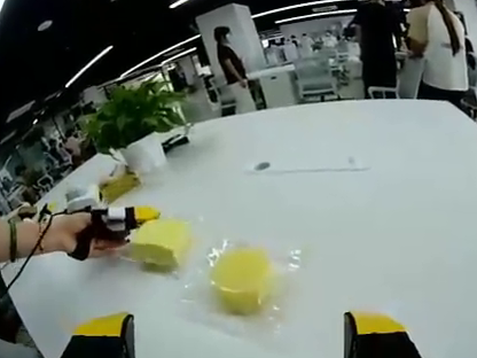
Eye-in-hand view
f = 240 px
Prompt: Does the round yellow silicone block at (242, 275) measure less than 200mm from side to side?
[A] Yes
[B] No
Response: [A]

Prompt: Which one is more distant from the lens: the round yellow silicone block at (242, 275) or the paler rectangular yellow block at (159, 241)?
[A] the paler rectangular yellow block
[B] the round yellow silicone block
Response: [A]

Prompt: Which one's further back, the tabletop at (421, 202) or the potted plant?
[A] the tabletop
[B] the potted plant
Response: [B]

